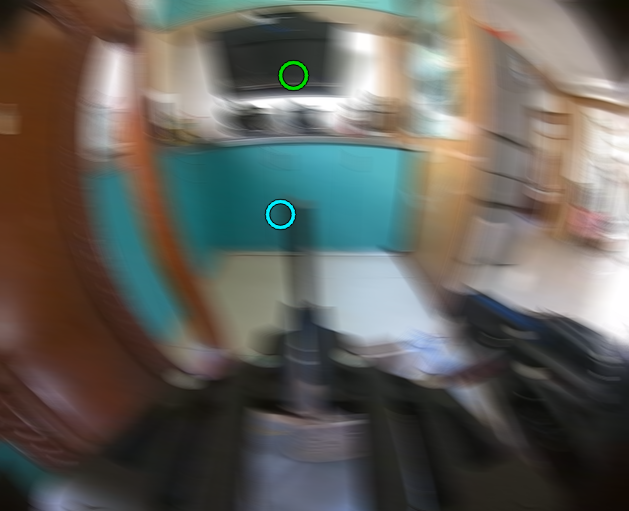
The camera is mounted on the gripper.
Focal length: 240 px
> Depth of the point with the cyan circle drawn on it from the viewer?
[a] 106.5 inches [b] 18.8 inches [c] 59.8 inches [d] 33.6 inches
c
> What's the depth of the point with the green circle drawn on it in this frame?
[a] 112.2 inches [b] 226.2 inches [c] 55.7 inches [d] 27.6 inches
c
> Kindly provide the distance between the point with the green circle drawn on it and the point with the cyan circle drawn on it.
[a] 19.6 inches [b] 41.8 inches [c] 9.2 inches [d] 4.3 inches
b
